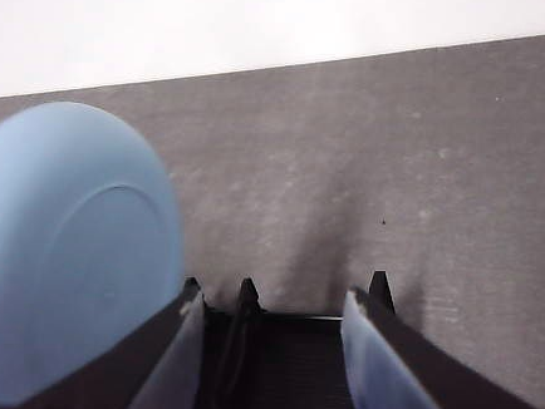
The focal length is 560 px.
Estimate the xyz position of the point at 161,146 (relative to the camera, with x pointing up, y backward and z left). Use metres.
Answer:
(0.077, -0.742, 0.146)

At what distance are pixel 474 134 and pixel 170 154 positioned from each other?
367 millimetres

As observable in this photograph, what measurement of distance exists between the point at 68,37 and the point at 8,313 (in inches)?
26.66

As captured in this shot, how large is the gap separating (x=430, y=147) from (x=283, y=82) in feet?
0.801

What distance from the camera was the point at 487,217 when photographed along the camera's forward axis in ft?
1.734

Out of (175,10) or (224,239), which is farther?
(175,10)

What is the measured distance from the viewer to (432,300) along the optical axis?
0.488 metres

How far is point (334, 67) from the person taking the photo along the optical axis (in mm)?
758

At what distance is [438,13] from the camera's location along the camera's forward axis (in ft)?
2.290

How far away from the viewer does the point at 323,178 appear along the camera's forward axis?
62.1 centimetres

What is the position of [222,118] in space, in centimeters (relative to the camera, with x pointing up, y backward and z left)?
(11.4, -74.7, 6.6)

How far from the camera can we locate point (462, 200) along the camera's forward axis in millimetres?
550

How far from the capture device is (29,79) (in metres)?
0.916

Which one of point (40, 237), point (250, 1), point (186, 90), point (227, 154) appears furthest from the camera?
point (186, 90)

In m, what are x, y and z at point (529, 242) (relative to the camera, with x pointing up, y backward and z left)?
(-0.034, -0.499, -0.226)

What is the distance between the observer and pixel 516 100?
2.027 ft

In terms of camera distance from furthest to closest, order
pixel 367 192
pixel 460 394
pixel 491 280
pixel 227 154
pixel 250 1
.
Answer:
pixel 250 1 > pixel 227 154 > pixel 367 192 > pixel 491 280 > pixel 460 394

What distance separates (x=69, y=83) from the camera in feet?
2.973

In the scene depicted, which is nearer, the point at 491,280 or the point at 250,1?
the point at 491,280

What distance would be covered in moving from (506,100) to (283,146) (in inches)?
10.04

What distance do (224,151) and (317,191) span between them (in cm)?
14.8

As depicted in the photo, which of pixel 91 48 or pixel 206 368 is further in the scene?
pixel 91 48

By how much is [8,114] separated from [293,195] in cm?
54.8
